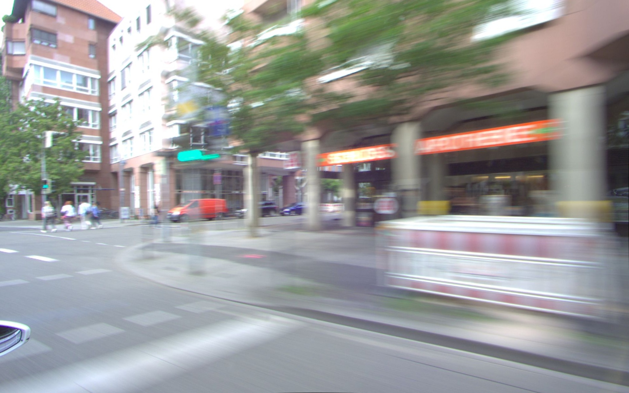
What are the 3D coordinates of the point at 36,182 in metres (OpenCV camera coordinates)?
(-22.84, -1.57, 26.38)

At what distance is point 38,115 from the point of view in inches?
1131

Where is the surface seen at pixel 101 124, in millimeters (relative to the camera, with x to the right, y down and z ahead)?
(-24081, -8430, 36234)

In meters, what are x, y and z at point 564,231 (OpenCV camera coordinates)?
(4.16, 0.46, 5.37)

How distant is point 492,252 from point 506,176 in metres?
11.6

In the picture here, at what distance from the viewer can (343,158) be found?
14063mm

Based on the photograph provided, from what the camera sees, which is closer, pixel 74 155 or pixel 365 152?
pixel 365 152

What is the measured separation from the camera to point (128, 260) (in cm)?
868

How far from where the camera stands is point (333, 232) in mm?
14789

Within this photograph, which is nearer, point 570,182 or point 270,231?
point 570,182

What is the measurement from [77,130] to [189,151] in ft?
118

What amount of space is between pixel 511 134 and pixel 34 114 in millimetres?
36578

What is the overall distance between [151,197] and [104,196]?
9.54m

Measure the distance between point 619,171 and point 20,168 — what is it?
3551 centimetres

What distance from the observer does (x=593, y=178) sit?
8.34 metres

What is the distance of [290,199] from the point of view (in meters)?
38.1

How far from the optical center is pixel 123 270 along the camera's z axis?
24.5 feet

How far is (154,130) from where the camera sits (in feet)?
94.0

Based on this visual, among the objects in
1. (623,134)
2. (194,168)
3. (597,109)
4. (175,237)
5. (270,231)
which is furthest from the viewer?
(623,134)

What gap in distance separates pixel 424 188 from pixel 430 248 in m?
10.6

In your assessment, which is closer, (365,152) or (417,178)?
(417,178)

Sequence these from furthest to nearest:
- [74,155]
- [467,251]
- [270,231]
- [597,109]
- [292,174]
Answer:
[292,174]
[74,155]
[270,231]
[597,109]
[467,251]

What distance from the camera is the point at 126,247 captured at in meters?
11.0
